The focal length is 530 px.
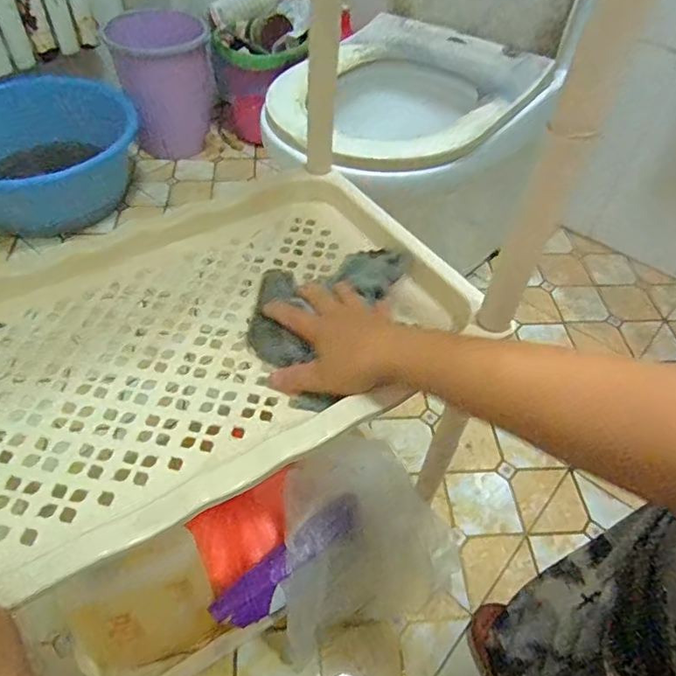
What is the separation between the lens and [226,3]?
137.6 cm

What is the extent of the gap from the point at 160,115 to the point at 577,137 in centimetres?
101.4

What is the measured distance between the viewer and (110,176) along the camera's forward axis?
132.9cm

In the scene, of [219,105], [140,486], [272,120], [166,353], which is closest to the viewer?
[140,486]

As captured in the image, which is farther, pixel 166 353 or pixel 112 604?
pixel 112 604

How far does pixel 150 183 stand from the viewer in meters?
1.362

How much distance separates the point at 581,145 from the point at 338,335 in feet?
3.501

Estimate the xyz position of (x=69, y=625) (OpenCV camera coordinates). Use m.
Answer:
(-0.257, 0.276, 0.495)

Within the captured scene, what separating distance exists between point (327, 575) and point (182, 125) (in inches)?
47.84

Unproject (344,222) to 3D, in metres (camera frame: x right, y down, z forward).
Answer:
(0.007, -0.120, 0.557)

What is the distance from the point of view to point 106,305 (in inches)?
18.47

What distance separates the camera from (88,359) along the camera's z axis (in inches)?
16.99

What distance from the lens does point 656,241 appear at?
1.241 metres

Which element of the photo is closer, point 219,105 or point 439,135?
point 439,135

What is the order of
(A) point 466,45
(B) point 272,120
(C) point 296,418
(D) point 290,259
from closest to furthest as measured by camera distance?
(C) point 296,418
(D) point 290,259
(B) point 272,120
(A) point 466,45

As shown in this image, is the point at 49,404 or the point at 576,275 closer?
the point at 49,404

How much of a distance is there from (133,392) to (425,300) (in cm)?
26.6

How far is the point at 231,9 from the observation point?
1.382 m

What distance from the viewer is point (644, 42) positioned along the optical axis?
102.5 cm

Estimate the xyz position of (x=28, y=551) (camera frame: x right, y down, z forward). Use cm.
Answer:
(-19.5, 13.4, 32.5)

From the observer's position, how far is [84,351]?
1.431 feet

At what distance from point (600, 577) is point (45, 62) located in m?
1.552

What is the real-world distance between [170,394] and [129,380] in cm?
3.7
